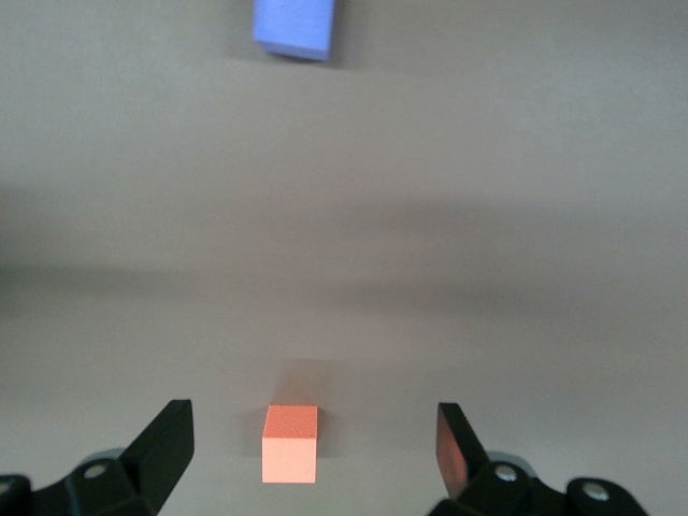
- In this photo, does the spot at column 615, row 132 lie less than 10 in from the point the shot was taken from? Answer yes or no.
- no
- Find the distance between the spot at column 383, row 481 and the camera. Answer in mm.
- I'd estimate 552 mm.
